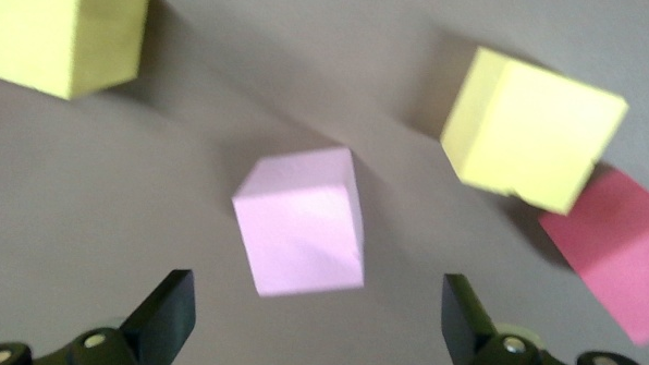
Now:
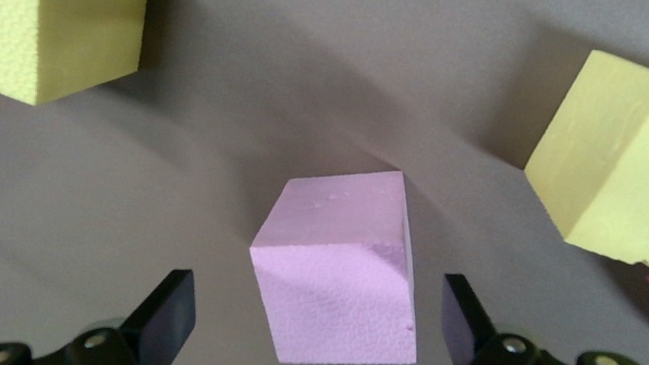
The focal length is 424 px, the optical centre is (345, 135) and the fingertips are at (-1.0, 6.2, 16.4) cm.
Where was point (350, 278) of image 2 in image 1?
[311, 221]
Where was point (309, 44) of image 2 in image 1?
[274, 51]
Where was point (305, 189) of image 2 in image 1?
[274, 163]
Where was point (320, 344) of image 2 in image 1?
[290, 276]
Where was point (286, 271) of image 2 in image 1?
[262, 218]
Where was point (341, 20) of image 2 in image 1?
[297, 32]
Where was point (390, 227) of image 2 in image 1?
[340, 181]
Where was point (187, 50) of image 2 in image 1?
[176, 59]
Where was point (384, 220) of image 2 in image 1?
[336, 177]
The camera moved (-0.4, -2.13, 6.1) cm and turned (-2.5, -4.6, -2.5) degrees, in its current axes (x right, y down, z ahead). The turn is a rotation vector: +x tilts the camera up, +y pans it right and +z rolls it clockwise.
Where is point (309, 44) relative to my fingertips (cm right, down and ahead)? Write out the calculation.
Same point in image 1: (274, 51)
Lens distortion: small
Corrected for the turn = (274, 51) rotated by (2.5, 4.6, 2.5) degrees = (312, 30)
Shift in y = 30 - 44 = -14 px
Pixels from centre = 30 - 135 = -105 px
Depth = (focal length * move down - pixels from centre * move ahead) / shift = (424 * (-2.13) - (-105) * 6.1) / (-14) = (-903.12 - (-640.5)) / (-14) = -262.62 / (-14) = 18.8 cm
Right of the camera = (x - centre x) * depth / focal length = (309 - 345) * 18.8 / 424 = -1.6 cm
Down from the camera = (y - centre y) * depth / focal length = (44 - 135) * 18.8 / 424 = -4.0 cm
Offset = (right, down, depth) - fingertips = (-1.6, -4.0, 18.8) - (-1.0, 6.2, 16.4) = (-0.6, -10.2, 2.4) cm
Between the fingers? no
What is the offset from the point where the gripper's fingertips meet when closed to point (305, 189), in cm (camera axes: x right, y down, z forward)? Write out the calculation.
Same point in image 1: (274, 163)
Lens distortion: small
Corrected for the turn = (274, 163) rotated by (2.5, 4.6, 2.5) degrees = (308, 142)
Shift in y = 142 - 189 = -47 px
Pixels from centre = 142 - 135 = 7 px
Depth = (focal length * move down - pixels from centre * move ahead) / shift = (424 * (-2.13) - 7 * 6.1) / (-47) = (-903.12 - 42.7) / (-47) = -945.82 / (-47) = 20.1 cm
Right of the camera = (x - centre x) * depth / focal length = (305 - 345) * 20.1 / 424 = -1.9 cm
Down from the camera = (y - centre y) * depth / focal length = (189 - 135) * 20.1 / 424 = 2.6 cm
Offset = (right, down, depth) - fingertips = (-1.9, 2.6, 20.1) - (-1.0, 6.2, 16.4) = (-0.9, -3.6, 3.7) cm
Between the fingers? no
